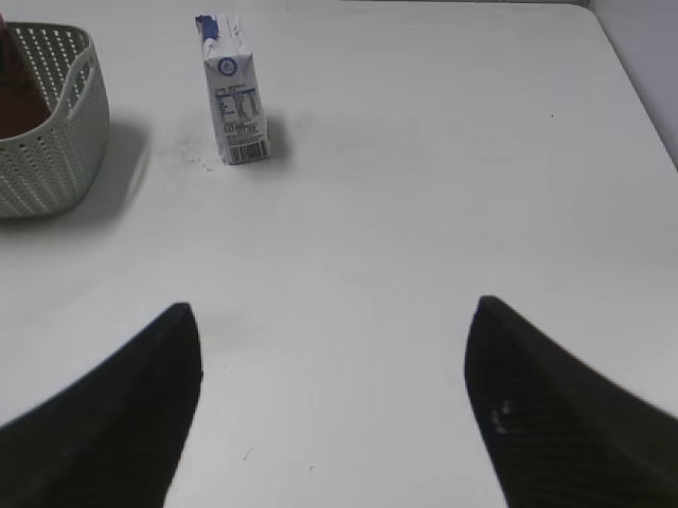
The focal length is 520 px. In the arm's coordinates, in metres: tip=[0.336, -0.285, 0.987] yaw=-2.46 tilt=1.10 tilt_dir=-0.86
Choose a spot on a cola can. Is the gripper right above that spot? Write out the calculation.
Cola can: at (16, 101)
Going straight down, the gripper lands: below the picture
Gap right in the picture: about -0.229 m
Gap up in the picture: about 0.256 m
Picture right, in the arm's axes = (cos(yaw), sin(yaw)) = (cos(-2.46), sin(-2.46)) = (-0.777, -0.630)
Picture up, in the arm's axes = (-sin(yaw), cos(yaw)) = (0.630, -0.777)
Move = gap right * picture right + gap up * picture up = -0.229 * (-0.777, -0.630) + 0.256 * (0.630, -0.777) = (0.339, -0.055) m
Goal = tip + move = (0.336, -0.285) + (0.339, -0.055) = (0.675, -0.340) m
Length of the move = sqrt(0.339^2 + (-0.055)^2) = 0.343 m
Lined up (within 0.02 m)? 0.343 >= 0.02, so no
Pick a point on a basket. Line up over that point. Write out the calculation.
Basket: at (48, 139)
Going straight down, the gripper lands: below the picture
Gap right in the picture: about -0.197 m
Gap up in the picture: about 0.222 m
Picture right, in the arm's axes = (cos(yaw), sin(yaw)) = (cos(-2.46), sin(-2.46)) = (-0.777, -0.630)
Picture up, in the arm's axes = (-sin(yaw), cos(yaw)) = (0.630, -0.777)
Move = gap right * picture right + gap up * picture up = -0.197 * (-0.777, -0.630) + 0.222 * (0.630, -0.777) = (0.293, -0.048) m
Goal = tip + move = (0.336, -0.285) + (0.293, -0.048) = (0.629, -0.333) m
Length of the move = sqrt(0.293^2 + (-0.048)^2) = 0.297 m
Lined up already (within 0.02 m)? 0.297 >= 0.02, so no
